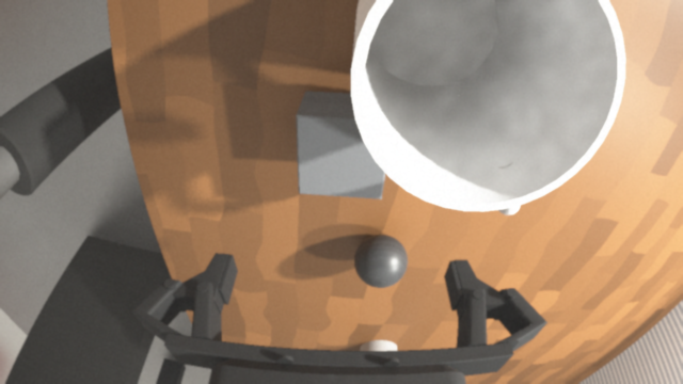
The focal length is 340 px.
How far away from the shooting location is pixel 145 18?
16.8 cm

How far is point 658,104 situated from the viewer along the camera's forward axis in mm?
175

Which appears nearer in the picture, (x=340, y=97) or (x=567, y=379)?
(x=340, y=97)

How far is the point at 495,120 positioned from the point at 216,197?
21.1cm

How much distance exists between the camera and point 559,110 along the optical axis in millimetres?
106

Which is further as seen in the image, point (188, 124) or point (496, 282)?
point (496, 282)

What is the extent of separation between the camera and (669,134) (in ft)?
0.62

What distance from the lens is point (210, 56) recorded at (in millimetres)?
186

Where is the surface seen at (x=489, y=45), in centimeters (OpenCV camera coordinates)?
(8.5, -8.5, 16.9)

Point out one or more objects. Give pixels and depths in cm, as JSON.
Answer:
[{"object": "ball", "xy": [380, 260], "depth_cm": 24.1}, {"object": "mug", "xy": [485, 94], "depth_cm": 15.7}, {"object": "block", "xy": [334, 149], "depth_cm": 18.2}]

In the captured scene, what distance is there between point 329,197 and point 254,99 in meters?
0.09

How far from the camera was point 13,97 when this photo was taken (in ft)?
3.02

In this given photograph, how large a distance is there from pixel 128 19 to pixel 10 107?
158.3 cm

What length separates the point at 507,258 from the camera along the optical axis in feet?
0.94

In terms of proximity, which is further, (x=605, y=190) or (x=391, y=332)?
(x=391, y=332)

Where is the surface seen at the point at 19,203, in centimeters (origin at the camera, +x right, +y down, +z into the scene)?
(-189.4, 6.6, 133.4)

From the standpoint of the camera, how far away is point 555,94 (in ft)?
0.36

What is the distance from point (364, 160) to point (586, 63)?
124mm
